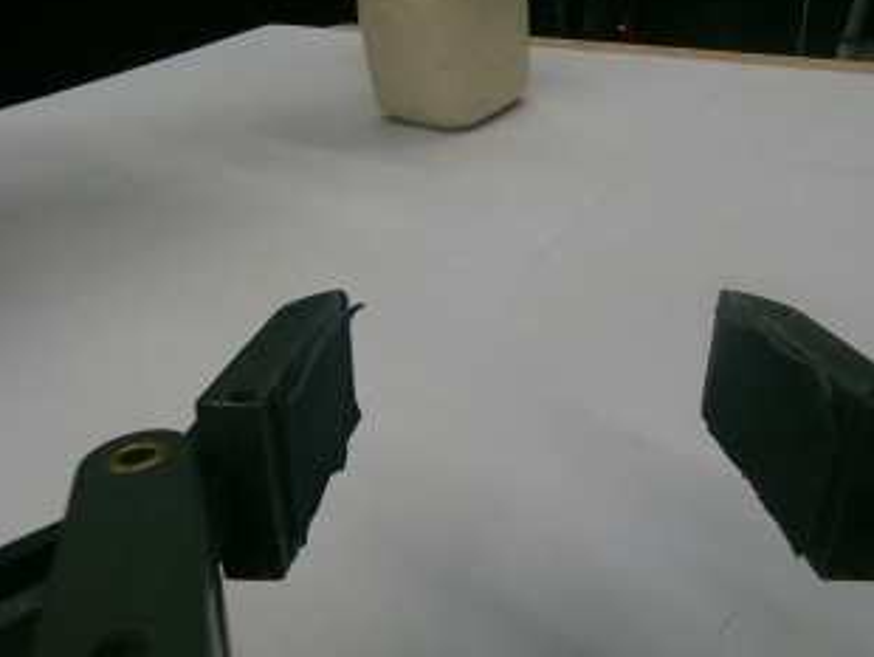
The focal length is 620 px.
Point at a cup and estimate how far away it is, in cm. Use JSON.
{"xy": [444, 49], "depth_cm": 32.7}
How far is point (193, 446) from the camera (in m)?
0.069
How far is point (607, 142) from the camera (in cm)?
33.1
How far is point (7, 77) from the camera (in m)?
0.786
